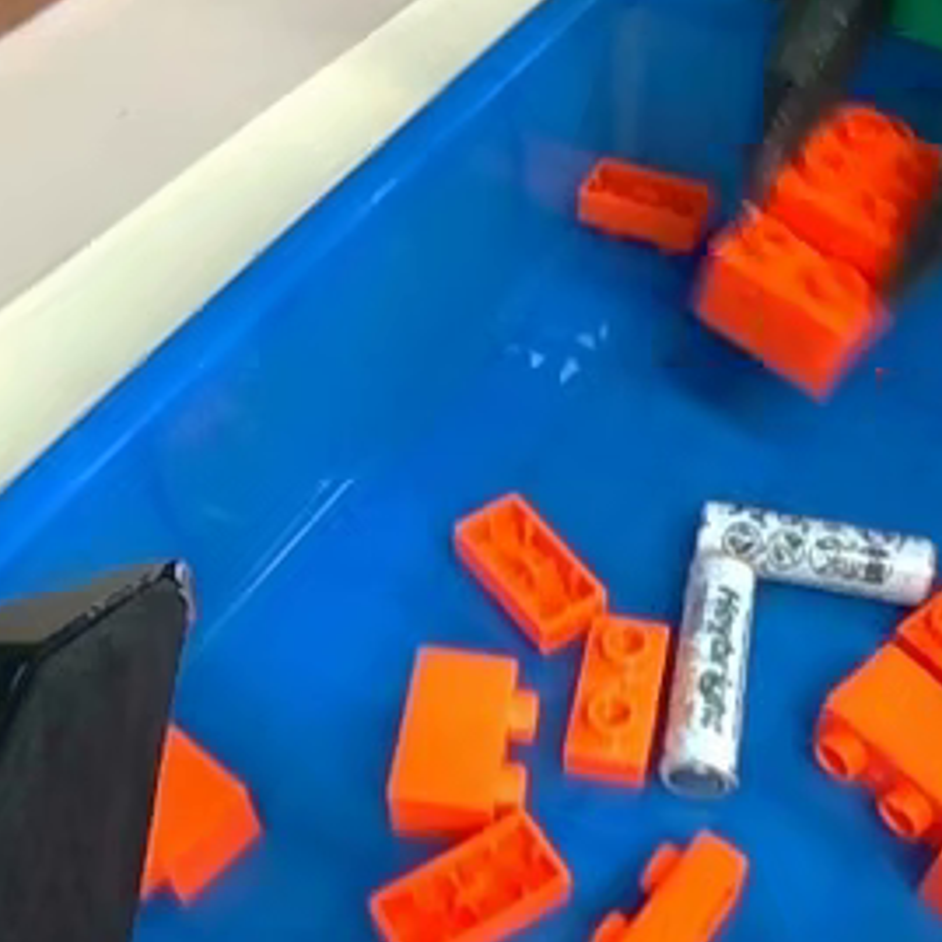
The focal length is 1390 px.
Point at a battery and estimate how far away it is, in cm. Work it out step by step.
Location: (831, 555)
Opposite edges: (702, 533), (933, 574)
Apparent span = sqrt((933 - 702)**2 + (574 - 533)**2) = 235 px
True span ~ 4.4 cm
Depth = focal length * true span / apparent span = 1390 * 4.4 / 235 = 26.0 cm
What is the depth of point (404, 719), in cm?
23.5
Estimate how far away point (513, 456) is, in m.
0.29
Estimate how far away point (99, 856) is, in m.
0.08
